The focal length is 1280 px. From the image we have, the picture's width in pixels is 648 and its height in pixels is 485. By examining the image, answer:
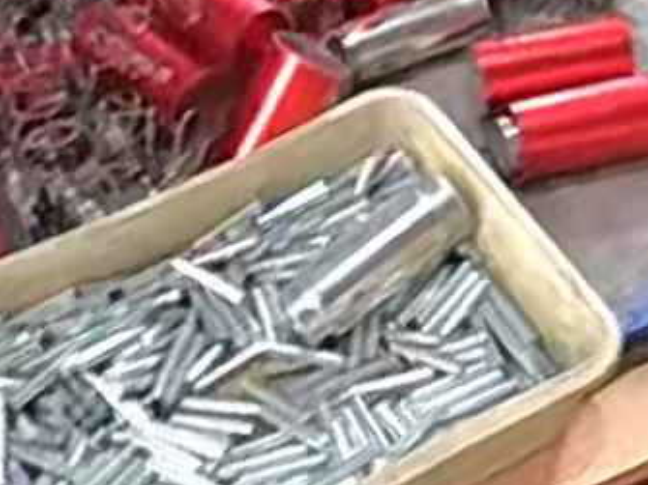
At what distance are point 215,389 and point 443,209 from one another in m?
0.096

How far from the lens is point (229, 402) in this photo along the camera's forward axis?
421mm

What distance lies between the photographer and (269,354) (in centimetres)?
43.1

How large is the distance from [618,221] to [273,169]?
0.424 ft

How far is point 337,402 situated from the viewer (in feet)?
1.373

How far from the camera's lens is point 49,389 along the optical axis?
1.376 ft

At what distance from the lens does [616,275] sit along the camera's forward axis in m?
0.455

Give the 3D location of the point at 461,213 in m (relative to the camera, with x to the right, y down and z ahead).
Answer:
(0.046, -0.010, 0.430)

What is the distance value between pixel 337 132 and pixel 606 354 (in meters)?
0.131

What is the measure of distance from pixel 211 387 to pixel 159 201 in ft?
0.225

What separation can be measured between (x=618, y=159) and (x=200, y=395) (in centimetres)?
18.4

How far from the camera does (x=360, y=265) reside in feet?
1.386

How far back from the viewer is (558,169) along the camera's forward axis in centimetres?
48.7

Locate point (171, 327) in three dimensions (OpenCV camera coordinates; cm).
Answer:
(-5.2, 2.9, 44.0)

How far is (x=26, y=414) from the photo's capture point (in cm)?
41.5

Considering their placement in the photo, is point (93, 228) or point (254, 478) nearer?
point (254, 478)

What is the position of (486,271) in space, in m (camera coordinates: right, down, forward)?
(0.056, 0.010, 0.441)

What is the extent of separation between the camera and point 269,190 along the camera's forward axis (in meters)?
0.456

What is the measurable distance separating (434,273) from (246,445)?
0.089m
